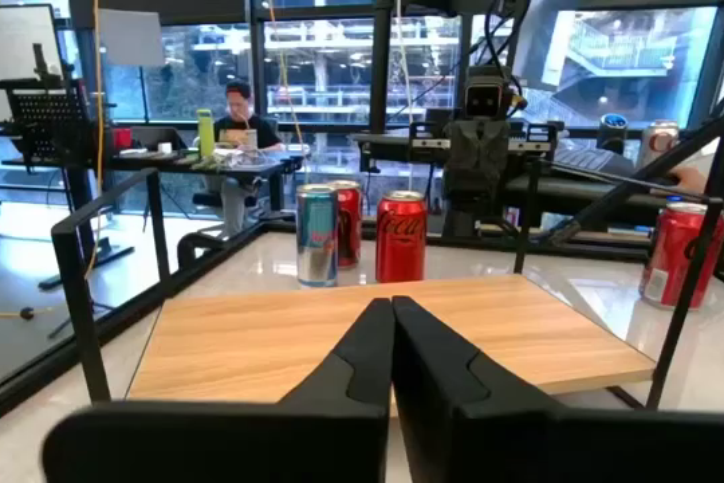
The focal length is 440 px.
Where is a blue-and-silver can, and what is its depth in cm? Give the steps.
Position in the image: (317, 195)
Opposite edges: (296, 235), (335, 235)
Apparent size = 335 - 296 = 39 px
Physical size: about 5.0 cm
Depth = focal length * physical size / apparent size = 440 * 5.0 / 39 = 56.4 cm
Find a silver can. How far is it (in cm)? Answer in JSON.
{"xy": [660, 138], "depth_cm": 95.4}
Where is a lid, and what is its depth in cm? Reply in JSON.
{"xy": [397, 195], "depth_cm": 55.1}
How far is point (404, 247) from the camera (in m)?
0.545
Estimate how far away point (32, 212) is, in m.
3.594
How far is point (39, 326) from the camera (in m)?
2.112
